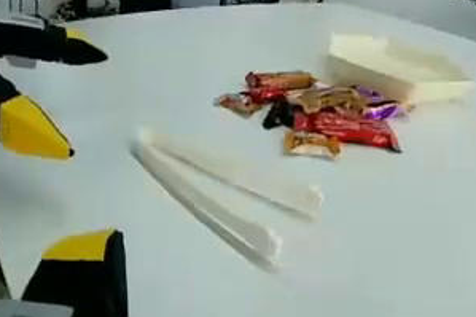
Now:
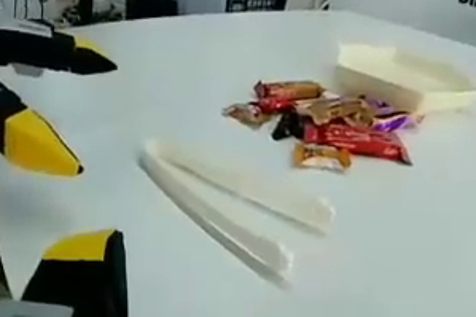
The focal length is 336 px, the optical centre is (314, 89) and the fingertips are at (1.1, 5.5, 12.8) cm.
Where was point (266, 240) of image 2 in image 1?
[258, 227]
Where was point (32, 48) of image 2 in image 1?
[26, 40]
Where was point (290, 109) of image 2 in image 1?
[281, 98]
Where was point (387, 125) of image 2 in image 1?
[378, 113]
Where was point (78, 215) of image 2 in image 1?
[72, 203]
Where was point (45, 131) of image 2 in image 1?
[38, 116]
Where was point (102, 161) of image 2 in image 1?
[96, 149]
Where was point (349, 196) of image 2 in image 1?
[340, 184]
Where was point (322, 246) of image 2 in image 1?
[312, 232]
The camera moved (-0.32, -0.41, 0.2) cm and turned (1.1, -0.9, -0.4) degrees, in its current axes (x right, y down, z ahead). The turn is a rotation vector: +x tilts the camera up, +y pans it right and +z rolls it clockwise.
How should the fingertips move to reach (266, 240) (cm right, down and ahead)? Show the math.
Same point in image 1: (258, 227)
Lens distortion: too large to triangulate
Depth ≈ 17.2 cm
Right of the camera ≈ -2.7 cm
Down from the camera ≈ 8.4 cm
From the fingertips = (right, down, depth) - fingertips = (-2.7, 8.4, 17.2) - (1.1, 5.5, 12.8) = (-3.8, 2.9, 4.4) cm
Between the fingers? no
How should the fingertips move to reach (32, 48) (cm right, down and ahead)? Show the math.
Same point in image 1: (26, 40)
Lens distortion: too large to triangulate
Depth ≈ 19.6 cm
Right of the camera ≈ -22.5 cm
Down from the camera ≈ -3.3 cm
From the fingertips = (right, down, depth) - fingertips = (-22.5, -3.3, 19.6) - (1.1, 5.5, 12.8) = (-23.6, -8.8, 6.8) cm
Between the fingers? no
